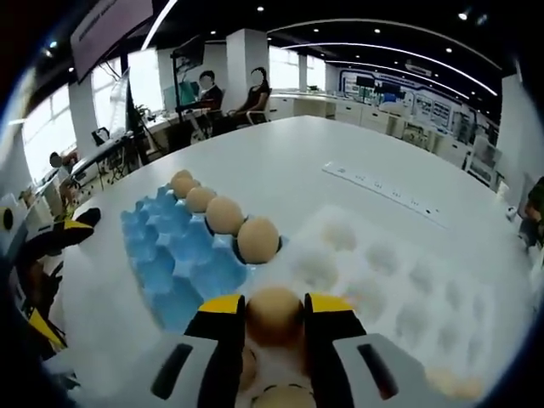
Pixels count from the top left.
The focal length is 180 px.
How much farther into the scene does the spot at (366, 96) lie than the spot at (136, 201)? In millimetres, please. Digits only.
3811
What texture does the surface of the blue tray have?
Bumpy, with rows of hollows
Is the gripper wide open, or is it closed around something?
Closed around an egg
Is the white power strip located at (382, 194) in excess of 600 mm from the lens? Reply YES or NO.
NO.
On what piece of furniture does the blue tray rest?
On a white table
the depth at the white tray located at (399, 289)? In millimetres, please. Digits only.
123
